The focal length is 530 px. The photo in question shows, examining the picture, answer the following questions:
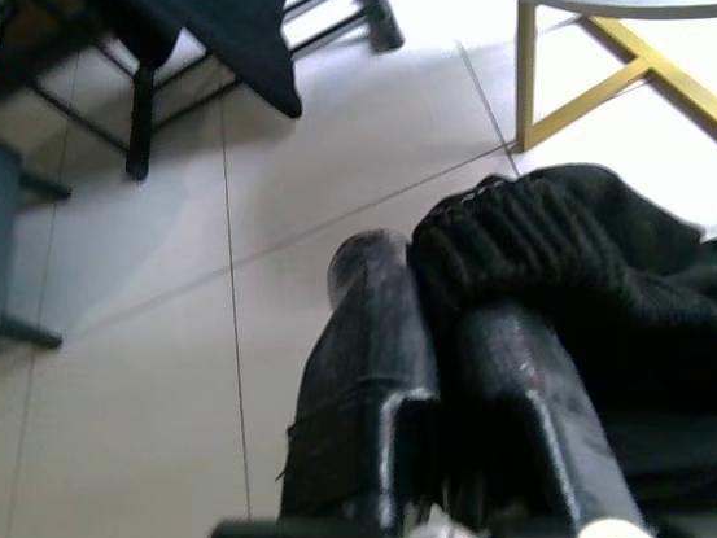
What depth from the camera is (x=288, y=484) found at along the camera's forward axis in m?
0.07

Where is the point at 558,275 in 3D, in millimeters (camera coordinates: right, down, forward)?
(26, 1, 67)

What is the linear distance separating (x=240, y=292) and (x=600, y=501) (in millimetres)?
1009

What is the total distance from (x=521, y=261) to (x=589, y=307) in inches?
0.52

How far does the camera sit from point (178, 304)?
109.8 centimetres

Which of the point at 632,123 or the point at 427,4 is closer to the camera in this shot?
the point at 632,123

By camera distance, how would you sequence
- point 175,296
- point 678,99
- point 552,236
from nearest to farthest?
1. point 552,236
2. point 678,99
3. point 175,296

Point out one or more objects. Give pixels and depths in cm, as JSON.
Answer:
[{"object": "black garment", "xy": [586, 280], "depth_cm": 6.8}]

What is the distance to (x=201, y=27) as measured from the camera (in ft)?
2.90

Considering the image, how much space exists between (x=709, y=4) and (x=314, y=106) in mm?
925

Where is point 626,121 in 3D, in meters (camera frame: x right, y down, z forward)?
(0.437, -0.241, 0.822)

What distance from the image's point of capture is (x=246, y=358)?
37.96 inches

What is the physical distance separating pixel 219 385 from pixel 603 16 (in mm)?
844

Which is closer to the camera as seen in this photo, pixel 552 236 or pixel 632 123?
pixel 552 236

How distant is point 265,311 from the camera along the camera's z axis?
988 millimetres

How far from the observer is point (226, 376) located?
0.97m

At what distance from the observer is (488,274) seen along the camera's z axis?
0.07 m

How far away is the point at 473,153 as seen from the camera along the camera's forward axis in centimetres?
91.9
